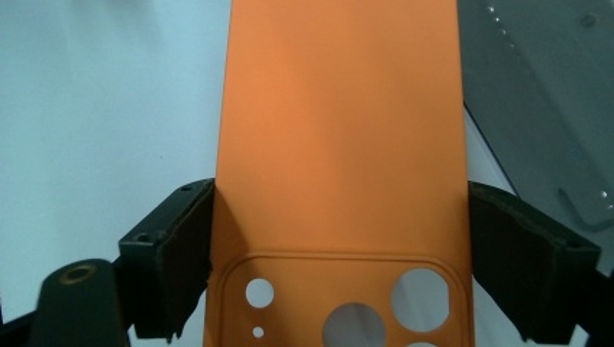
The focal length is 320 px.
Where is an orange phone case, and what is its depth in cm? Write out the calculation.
Location: (342, 213)
Edge pixels: (217, 173), (465, 173)
Size in the image = 465 - 217 = 248 px
True size: about 6.5 cm
Distance = focal length * true size / size in the image = 320 * 6.5 / 248 = 8.4 cm
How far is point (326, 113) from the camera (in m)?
0.085
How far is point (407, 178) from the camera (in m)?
0.081
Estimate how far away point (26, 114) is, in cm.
16.5
